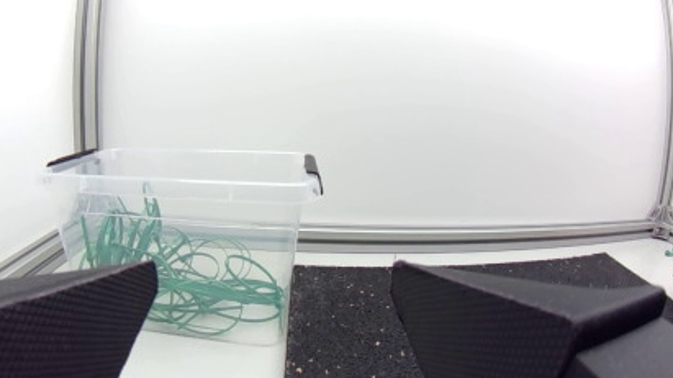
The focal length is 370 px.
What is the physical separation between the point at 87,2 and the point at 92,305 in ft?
2.104

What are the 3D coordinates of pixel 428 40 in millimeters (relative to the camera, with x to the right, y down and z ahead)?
(166, -252, 593)

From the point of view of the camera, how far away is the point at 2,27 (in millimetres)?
300

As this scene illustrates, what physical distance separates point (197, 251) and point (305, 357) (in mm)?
142

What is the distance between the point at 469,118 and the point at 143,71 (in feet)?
1.912

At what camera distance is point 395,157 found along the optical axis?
2.085ft

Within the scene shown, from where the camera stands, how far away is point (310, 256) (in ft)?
1.934

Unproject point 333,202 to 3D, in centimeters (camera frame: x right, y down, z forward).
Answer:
(-0.5, 2.3, 64.4)

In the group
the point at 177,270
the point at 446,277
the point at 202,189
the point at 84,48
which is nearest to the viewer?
the point at 446,277

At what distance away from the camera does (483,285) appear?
82 millimetres

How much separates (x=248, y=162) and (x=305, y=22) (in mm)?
272

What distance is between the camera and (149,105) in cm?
57.3

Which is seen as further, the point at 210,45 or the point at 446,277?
the point at 210,45

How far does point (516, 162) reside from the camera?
2.170 feet

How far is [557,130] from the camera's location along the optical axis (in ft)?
2.150

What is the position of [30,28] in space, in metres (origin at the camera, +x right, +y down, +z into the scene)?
(-0.431, -0.233, 0.361)

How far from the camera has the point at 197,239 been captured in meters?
0.308

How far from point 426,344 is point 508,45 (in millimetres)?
663

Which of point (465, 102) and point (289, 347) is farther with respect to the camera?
point (465, 102)

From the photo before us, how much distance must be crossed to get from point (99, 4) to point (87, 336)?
65.0cm

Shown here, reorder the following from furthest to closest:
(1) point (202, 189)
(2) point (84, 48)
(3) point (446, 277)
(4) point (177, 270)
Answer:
(2) point (84, 48) > (4) point (177, 270) > (1) point (202, 189) > (3) point (446, 277)

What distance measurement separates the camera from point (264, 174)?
46.5cm

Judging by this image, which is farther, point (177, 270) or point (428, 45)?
point (428, 45)
